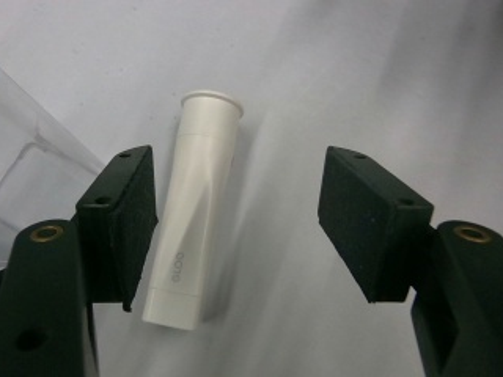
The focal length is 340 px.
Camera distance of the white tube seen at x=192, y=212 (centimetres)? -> 12.6cm
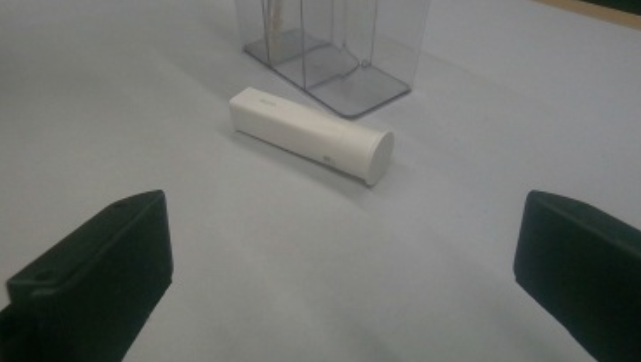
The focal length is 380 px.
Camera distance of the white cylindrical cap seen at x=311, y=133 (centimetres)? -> 18.2cm
